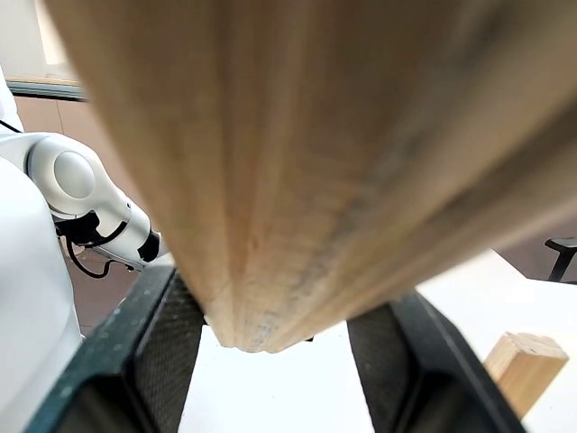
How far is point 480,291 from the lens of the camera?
23.19 inches

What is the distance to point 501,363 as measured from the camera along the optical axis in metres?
0.177

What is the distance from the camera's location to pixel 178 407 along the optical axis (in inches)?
3.03

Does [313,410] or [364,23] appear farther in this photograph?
[313,410]

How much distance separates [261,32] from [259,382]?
1.323 ft

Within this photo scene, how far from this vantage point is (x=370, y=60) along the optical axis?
4.4 centimetres

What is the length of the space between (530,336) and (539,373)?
22 mm

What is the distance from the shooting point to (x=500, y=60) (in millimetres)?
45

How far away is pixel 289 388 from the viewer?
367 millimetres

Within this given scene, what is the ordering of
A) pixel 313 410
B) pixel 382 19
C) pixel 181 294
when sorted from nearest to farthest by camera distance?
pixel 382 19
pixel 181 294
pixel 313 410

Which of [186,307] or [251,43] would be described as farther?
[186,307]

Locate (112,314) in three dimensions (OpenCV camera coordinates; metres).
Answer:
(-0.039, 0.019, 0.062)

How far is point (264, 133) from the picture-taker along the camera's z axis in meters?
0.046

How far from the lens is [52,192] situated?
11.12 inches

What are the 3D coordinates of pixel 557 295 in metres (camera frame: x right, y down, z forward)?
(0.602, 0.140, 0.597)

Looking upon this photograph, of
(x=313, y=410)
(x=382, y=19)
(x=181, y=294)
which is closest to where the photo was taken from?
(x=382, y=19)

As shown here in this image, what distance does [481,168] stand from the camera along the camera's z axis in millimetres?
47

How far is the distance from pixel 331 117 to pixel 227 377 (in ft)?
1.318

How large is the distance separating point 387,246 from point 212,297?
4.3 centimetres

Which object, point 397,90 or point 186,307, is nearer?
point 397,90

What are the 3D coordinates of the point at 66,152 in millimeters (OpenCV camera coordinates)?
(-228, -84, 286)

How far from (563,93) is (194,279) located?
78 millimetres

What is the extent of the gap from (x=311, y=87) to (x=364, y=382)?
0.251 feet
